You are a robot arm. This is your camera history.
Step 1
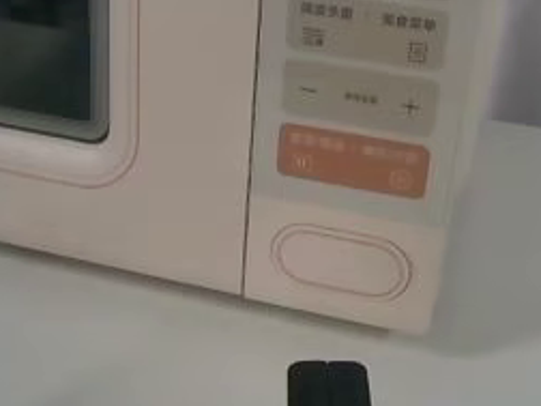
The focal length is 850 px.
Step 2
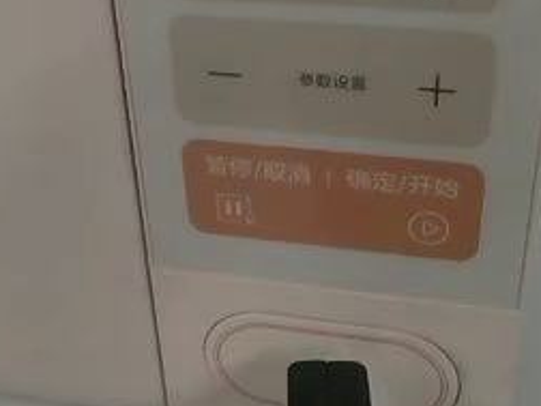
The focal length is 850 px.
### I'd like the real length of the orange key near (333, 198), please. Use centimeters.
Approx. 5.8 centimeters.

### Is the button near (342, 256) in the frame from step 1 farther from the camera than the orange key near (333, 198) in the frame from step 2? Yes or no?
Yes.

